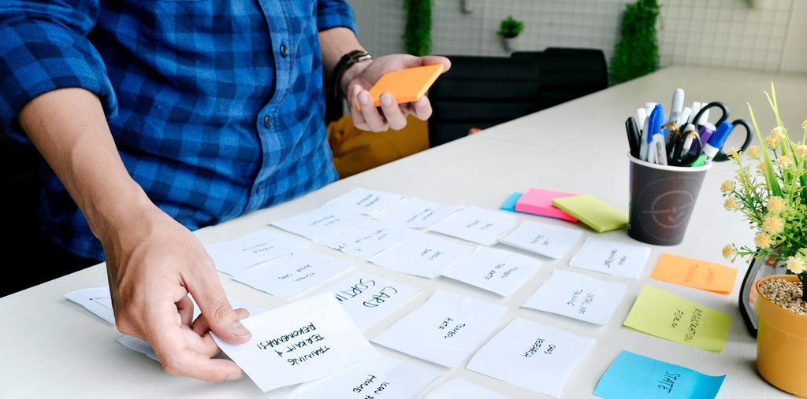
[INFO] nearer item, the pink sticky note at (x=543, y=204) vs the green sticky note at (x=678, y=319): The green sticky note
[INFO] nearer item, the white paper card on table at (x=299, y=342) vs the orange sticky note at (x=695, y=273): The white paper card on table
[INFO] the pen holder cup at (x=662, y=201) camera distance: 90 centimetres
[INFO] greater camera distance (pixel (x=113, y=177), the scissors): The scissors
[INFO] pixel (x=484, y=294) z distance from camera: 80 centimetres
